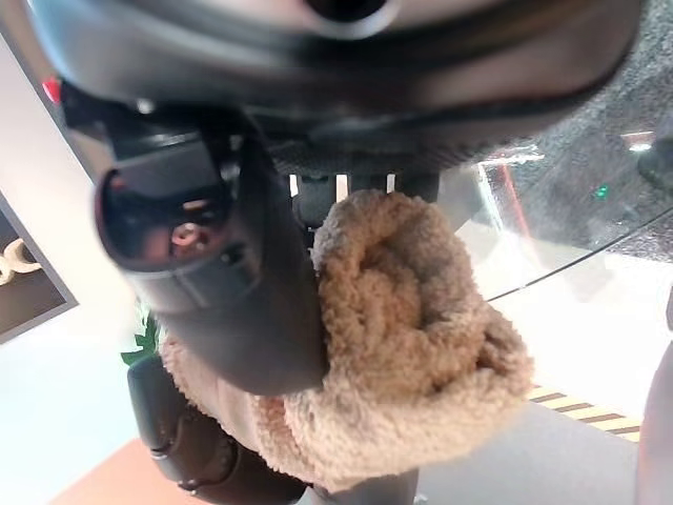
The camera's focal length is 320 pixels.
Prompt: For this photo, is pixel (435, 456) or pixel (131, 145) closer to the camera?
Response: pixel (131, 145)

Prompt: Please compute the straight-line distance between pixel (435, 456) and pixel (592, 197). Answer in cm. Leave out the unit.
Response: 77.6

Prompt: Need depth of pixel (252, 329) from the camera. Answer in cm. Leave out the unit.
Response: 6.4

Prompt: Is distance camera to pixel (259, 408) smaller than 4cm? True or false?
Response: false

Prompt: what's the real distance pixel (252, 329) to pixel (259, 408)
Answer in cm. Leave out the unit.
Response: 4.0

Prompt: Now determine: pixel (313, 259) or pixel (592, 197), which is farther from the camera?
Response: pixel (592, 197)

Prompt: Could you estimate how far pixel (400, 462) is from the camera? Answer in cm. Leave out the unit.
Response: 8.3

